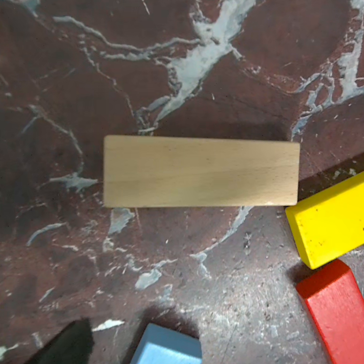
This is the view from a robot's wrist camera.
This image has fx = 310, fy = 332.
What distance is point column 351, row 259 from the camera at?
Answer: ~170 millimetres
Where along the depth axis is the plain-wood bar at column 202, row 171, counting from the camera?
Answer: ~145 millimetres
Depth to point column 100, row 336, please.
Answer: ~170 millimetres
